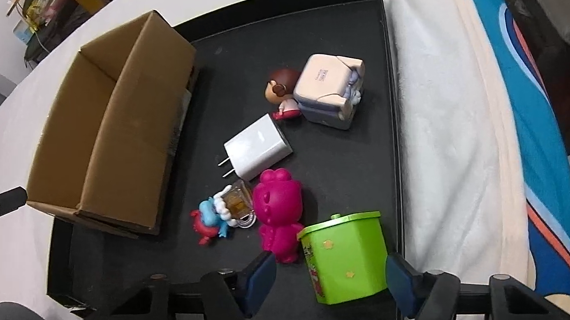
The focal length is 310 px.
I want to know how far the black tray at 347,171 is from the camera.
24.1 centimeters.
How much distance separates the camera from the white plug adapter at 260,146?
24.3 centimeters.
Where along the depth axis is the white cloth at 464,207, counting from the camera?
19.3 centimeters.
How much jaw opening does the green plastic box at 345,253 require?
5.1 centimeters.
